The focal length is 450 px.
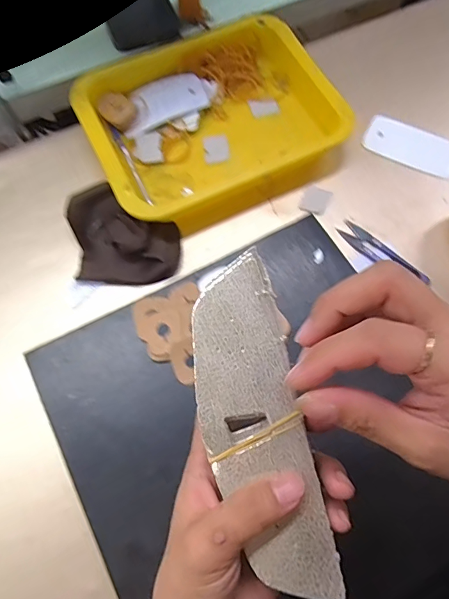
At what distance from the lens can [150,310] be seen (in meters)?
0.399

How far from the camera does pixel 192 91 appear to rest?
0.499m

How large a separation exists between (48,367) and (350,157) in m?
0.376

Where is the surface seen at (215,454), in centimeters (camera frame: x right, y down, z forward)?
(-0.5, 7.9, 22.8)

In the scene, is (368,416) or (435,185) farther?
(435,185)

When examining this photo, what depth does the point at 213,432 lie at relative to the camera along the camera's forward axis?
0.227 metres

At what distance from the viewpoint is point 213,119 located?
500mm

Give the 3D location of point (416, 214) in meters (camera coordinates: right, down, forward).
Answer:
(0.200, -0.089, 0.468)

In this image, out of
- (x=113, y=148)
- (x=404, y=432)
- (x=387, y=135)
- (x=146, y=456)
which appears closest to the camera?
(x=404, y=432)

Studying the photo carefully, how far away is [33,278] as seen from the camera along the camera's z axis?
1.447 feet

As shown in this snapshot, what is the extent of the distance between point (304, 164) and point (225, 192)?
0.299 feet

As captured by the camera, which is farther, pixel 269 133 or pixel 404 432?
pixel 269 133

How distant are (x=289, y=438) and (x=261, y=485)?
0.088ft

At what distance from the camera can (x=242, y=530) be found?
0.203m

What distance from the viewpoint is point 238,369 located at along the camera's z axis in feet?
0.760

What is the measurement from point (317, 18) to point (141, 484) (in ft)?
3.524

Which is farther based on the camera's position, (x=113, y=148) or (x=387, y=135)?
(x=387, y=135)

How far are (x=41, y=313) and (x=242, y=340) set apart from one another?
26.7 cm

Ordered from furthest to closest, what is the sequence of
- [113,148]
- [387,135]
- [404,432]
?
[387,135]
[113,148]
[404,432]

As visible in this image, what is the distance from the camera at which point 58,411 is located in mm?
377

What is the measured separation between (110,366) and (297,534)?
22.5 centimetres

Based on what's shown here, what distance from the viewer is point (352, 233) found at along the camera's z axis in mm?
453

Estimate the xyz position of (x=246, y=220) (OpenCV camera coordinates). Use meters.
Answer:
(0.023, -0.082, 0.463)
